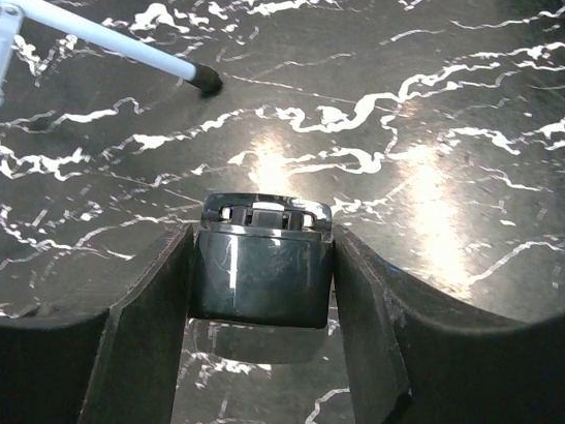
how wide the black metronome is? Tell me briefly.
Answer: About 4.1 cm across.
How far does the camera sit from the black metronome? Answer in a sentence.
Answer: It's 11.5 cm away.
